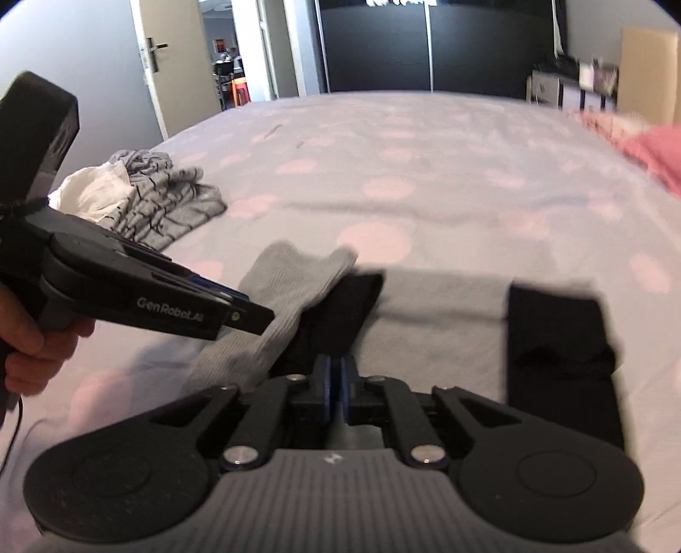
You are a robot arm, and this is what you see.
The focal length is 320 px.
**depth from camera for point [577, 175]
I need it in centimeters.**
41.2 cm

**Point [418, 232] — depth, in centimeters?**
31.4 cm

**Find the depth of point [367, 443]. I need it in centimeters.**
14.4 cm

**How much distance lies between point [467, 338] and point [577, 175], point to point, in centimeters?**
44.7 cm

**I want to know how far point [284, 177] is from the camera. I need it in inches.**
18.2 in

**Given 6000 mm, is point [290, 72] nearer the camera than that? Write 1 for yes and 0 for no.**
1

